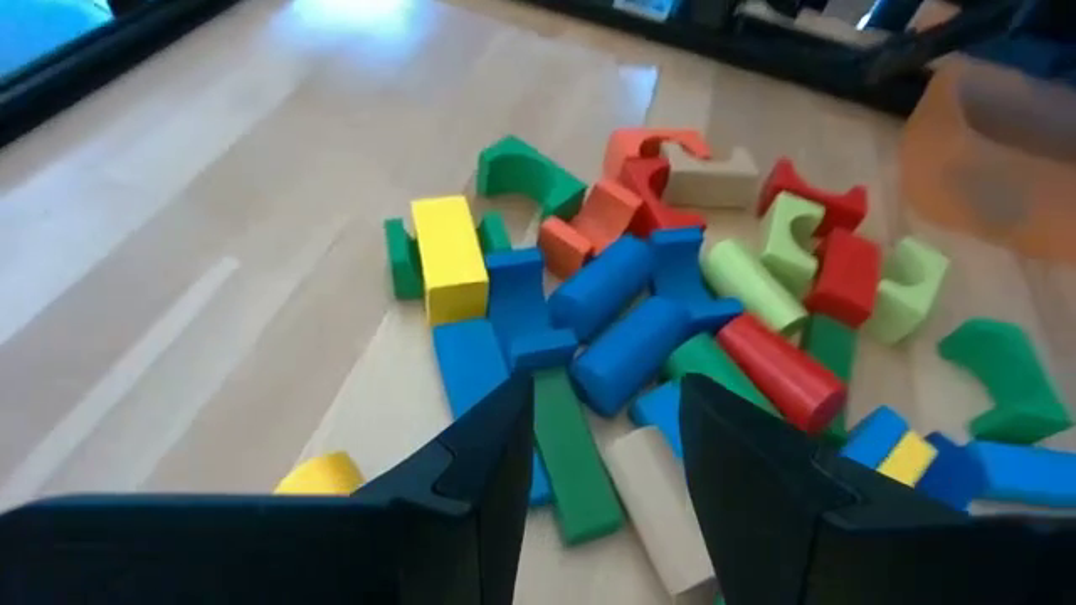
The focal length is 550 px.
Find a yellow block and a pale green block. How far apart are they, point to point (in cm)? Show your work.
Yellow block: pixel (454, 266), depth ≈ 26.1 cm
Pale green block: pixel (737, 276), depth ≈ 29.6 cm
Offset in the image plane ≈ 14.8 cm
Depth offset = 29.6 − 26.1 = 3.5 cm
Distance = √(offset in the image plane² + depth offset²) = √(14.8² + 3.5²) = 15.2 cm
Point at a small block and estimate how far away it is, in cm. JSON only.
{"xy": [876, 436], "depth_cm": 24.8}
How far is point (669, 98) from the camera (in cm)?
44.0
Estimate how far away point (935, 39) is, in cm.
43.2
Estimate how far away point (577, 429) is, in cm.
23.7
